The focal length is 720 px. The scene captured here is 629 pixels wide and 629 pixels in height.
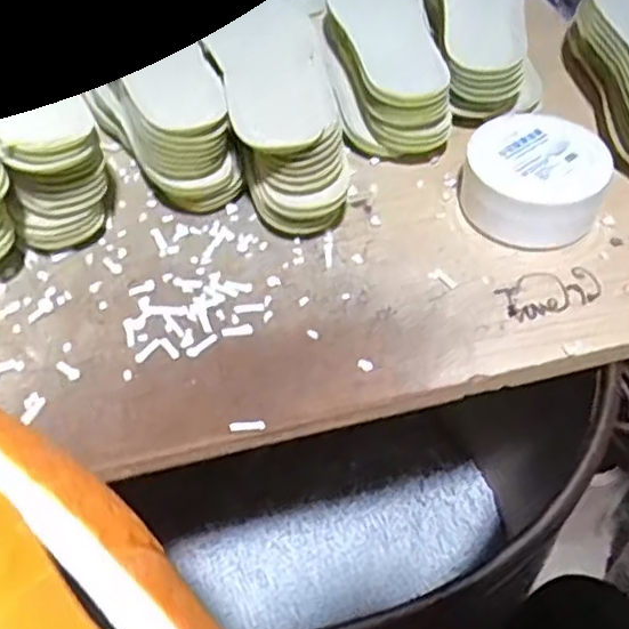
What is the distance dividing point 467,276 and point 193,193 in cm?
21.4

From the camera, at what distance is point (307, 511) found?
921mm

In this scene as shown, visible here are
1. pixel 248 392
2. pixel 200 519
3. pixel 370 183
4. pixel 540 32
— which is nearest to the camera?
pixel 248 392

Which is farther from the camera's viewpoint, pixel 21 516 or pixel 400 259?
pixel 400 259

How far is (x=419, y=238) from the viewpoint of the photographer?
1.810 ft

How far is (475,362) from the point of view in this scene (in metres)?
0.475

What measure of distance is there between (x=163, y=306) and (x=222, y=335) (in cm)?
5.0

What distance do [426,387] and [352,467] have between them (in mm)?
524

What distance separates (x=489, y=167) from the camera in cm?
52.4

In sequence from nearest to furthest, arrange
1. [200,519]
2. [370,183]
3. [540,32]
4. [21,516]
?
[21,516], [370,183], [540,32], [200,519]

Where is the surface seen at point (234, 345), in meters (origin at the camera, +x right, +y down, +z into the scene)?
(-0.053, 0.020, 0.480)

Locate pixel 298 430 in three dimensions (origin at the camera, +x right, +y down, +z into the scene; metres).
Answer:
(-0.010, 0.072, 0.446)

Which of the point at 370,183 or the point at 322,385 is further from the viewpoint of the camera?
the point at 370,183

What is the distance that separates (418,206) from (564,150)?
11.6cm

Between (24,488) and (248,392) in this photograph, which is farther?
(248,392)

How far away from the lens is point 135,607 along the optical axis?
273 millimetres

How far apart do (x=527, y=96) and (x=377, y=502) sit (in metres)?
0.539

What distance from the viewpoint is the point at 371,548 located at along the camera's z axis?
0.896 meters

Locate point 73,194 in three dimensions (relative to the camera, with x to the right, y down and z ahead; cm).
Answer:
(-17.3, -8.6, 51.8)

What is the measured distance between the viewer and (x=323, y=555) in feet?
2.918

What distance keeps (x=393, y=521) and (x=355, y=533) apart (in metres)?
0.050

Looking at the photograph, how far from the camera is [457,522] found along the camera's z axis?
0.887 m

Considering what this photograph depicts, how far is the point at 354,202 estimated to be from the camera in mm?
577
